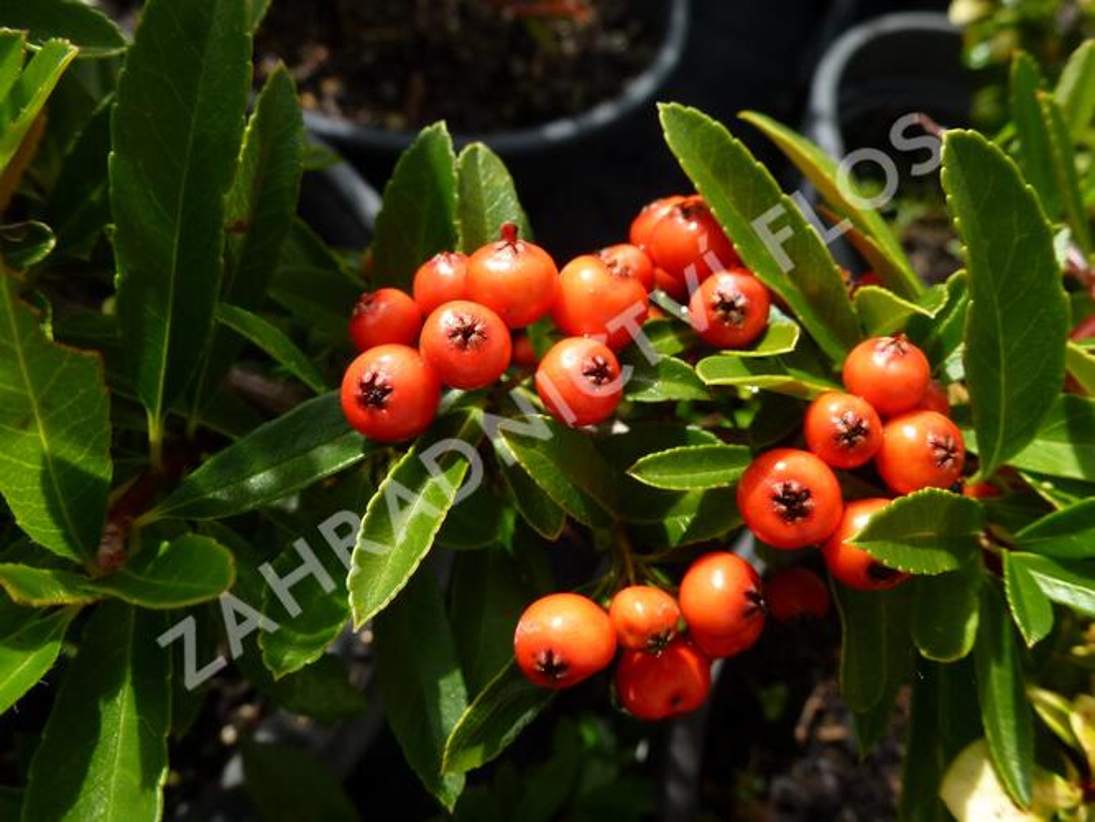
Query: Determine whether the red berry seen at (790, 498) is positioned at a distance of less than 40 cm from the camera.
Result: yes
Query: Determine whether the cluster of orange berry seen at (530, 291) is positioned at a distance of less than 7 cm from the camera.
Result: no
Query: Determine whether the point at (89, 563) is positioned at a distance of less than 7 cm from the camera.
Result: no
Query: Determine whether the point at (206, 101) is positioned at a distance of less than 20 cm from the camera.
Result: yes
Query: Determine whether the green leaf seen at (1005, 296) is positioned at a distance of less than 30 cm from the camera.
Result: yes
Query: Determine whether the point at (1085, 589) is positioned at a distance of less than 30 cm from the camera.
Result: yes
